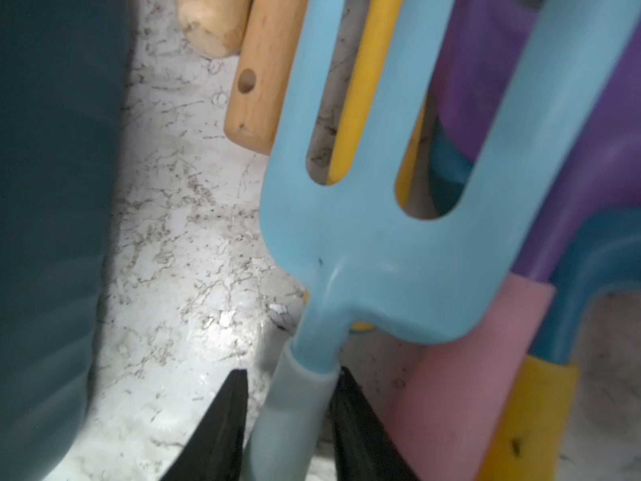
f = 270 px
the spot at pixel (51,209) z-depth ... 79 millimeters
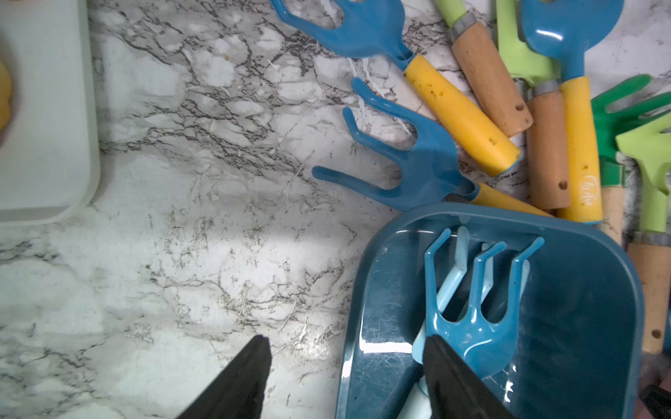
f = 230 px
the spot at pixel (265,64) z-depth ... 174 millimeters
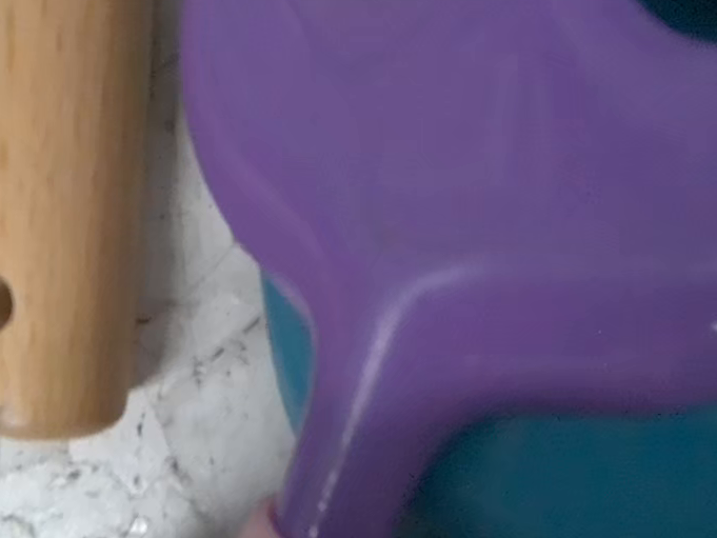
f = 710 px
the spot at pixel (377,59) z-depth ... 69 millimeters
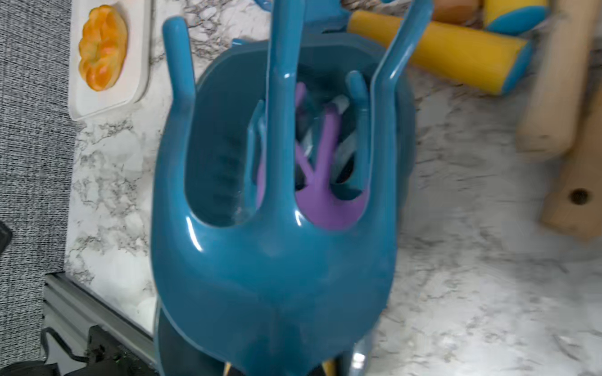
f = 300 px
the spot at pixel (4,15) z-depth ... 482 millimeters
